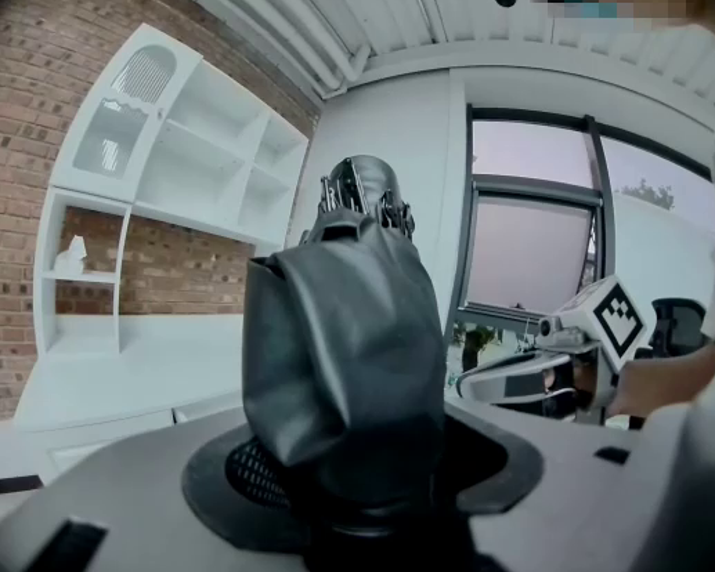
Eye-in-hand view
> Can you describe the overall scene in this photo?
This is a wide-angle indoor view of a room with a brick wall, white shelving on the left and dark-framed windows on the right. A dark, shiny, leather-like object fills the middle of the view. On the right, a white block with a black and white square marker sits near a person's arm.
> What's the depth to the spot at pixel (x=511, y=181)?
111.4 centimetres
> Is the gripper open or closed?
It can't be told for sure, because the gripper's fingers aren't clearly visible.
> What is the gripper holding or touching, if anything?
It seems to be at a dark, smooth, leather-like object, but the contact can't be seen clearly.
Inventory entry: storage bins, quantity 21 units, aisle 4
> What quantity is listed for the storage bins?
21 units
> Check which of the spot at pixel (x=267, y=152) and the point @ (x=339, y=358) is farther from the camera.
The spot at pixel (x=267, y=152)
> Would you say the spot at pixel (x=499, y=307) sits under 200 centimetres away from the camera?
Yes
